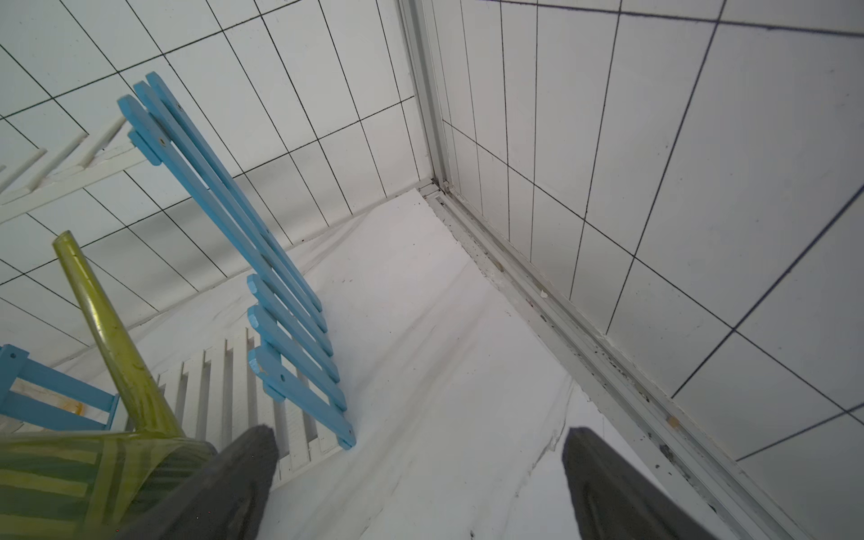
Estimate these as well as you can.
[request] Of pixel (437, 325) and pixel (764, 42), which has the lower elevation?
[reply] Pixel (437, 325).
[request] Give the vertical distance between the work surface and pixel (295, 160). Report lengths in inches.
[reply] 4.6 inches.
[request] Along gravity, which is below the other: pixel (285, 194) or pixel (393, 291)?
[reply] Pixel (393, 291).
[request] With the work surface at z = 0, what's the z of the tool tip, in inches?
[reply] 8.6 inches.
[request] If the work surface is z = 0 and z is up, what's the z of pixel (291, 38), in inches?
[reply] 10.3 inches.
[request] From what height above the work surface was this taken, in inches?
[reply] 12.6 inches.
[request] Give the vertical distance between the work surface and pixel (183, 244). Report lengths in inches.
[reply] 2.9 inches.
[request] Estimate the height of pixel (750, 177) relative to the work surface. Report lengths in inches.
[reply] 7.5 inches.
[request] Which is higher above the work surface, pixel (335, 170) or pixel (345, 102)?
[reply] Pixel (345, 102).
